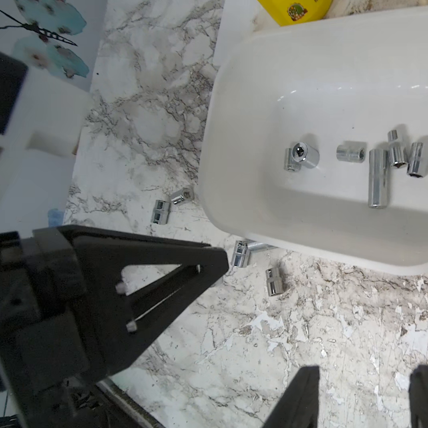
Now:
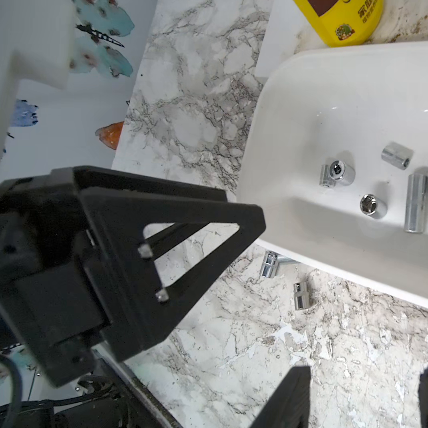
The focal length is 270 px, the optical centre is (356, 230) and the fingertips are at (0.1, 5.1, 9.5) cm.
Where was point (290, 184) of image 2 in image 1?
[256, 172]
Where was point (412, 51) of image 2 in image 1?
[360, 25]
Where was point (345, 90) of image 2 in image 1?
[302, 72]
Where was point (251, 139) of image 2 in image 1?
[208, 133]
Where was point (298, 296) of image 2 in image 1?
[270, 282]
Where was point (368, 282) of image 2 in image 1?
[339, 257]
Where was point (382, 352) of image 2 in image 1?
[355, 327]
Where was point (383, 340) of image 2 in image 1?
[356, 316]
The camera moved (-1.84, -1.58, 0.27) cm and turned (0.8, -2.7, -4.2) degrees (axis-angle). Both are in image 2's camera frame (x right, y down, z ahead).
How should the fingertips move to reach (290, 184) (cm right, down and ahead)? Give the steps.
Match in image 1: (256, 172)
Lens distortion: small, but non-square pixels can throw off triangulation
Depth ≈ 30.8 cm
Right of the camera ≈ -7.5 cm
Down from the camera ≈ -5.0 cm
Offset = (right, down, depth) - fingertips = (-7.5, -5.0, 30.8) - (0.1, 5.1, 9.5) = (-7.6, -10.1, 21.3) cm
Between the fingers? no
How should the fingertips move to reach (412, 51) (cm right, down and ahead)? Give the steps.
Match in image 1: (360, 25)
Lens distortion: small
Without the rotation = (360, 25) rotated by (-0.8, 2.7, 4.2) degrees = (387, 32)
Disparity in x = 387 - 412 = -25 px
Pixels from centre = 387 - 356 = 31 px
Depth = (focal length × move right - pixels from centre × move ahead) / disparity = (270 × (-1.84) - 31 × 0.27) / (-25) = (-496.8 - 8.37) / (-25) = -505.17 / (-25) = 20.2 cm
Right of the camera ≈ 4.2 cm
Down from the camera ≈ -12.5 cm
Offset = (right, down, depth) - fingertips = (4.2, -12.5, 20.2) - (0.1, 5.1, 9.5) = (4.1, -17.6, 10.7) cm
Between the fingers? no
